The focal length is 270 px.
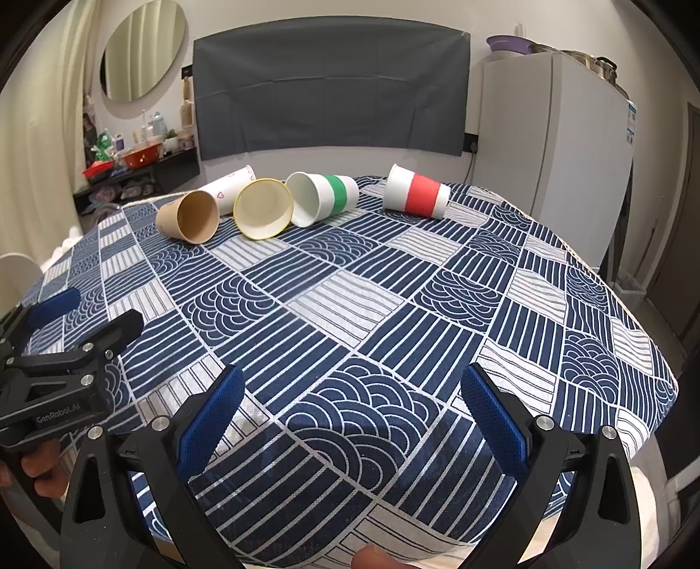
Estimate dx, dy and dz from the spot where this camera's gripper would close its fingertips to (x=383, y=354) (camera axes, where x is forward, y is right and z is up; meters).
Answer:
(0.054, 0.022, -0.008)

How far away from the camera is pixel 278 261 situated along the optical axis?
10.88 inches

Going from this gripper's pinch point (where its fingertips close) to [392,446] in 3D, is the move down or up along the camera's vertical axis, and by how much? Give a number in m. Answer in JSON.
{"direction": "down", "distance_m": 0.049}

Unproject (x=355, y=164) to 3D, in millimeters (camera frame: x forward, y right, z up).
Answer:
(1037, 26, 529)

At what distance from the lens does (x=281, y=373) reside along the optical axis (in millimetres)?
168

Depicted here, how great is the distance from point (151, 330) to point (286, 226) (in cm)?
20.0

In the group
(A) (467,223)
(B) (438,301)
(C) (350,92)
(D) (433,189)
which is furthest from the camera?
(C) (350,92)

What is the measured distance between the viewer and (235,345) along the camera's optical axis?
185 millimetres

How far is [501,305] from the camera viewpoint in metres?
0.225

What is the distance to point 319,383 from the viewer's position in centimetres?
16.3

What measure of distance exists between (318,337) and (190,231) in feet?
0.853

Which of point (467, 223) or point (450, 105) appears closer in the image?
point (467, 223)

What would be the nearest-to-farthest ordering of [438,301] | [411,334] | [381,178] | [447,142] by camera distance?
[411,334]
[438,301]
[381,178]
[447,142]

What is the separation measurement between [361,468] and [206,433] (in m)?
0.085

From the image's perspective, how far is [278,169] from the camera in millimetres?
1039

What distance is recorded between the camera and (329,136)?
0.958 meters

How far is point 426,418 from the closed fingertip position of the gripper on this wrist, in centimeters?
6.2

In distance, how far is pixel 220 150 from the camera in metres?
0.966

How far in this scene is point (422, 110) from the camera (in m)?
0.888

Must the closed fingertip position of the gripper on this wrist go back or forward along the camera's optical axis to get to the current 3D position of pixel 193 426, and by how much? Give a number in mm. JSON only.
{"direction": "back", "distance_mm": 64}

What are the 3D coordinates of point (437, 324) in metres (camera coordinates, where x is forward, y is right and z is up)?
(0.208, 0.071, -0.027)

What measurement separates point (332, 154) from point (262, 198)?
83.7 cm

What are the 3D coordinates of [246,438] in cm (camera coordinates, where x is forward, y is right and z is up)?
(12.9, -5.8, -8.4)

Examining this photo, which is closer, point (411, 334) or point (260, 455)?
point (260, 455)

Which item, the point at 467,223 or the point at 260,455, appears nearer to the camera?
the point at 260,455

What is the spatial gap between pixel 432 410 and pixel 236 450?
4.65 inches

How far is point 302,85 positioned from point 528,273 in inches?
40.97
